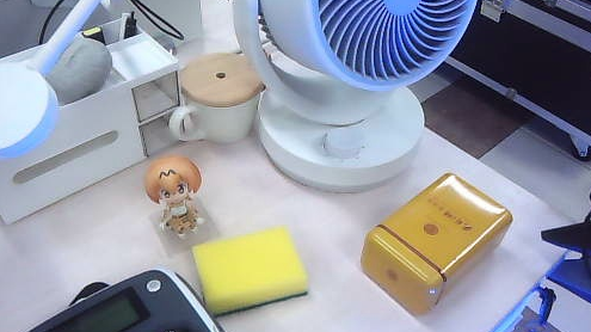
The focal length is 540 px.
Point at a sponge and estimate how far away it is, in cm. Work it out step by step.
Pixel: (247, 271)
Edge pixels: (201, 281), (298, 258)
Apparent size = √((298 − 201)² + (281 − 258)²) = 100 px
Physical size ≈ 9.8 cm
Distance from the camera = focal length × physical size / apparent size = 540 × 9.8 / 100 = 52.9 cm
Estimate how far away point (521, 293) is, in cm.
55.5
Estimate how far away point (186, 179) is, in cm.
54.1
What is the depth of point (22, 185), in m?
0.583
